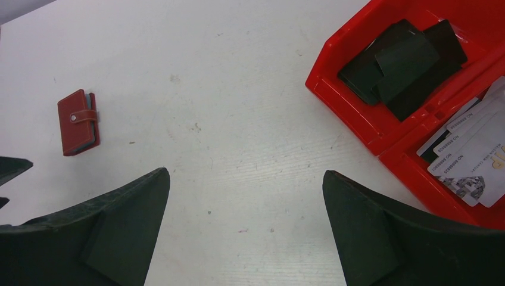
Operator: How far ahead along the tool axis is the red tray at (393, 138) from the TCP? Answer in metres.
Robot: 0.08 metres
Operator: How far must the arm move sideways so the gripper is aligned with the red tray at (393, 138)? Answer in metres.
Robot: 0.14 metres right
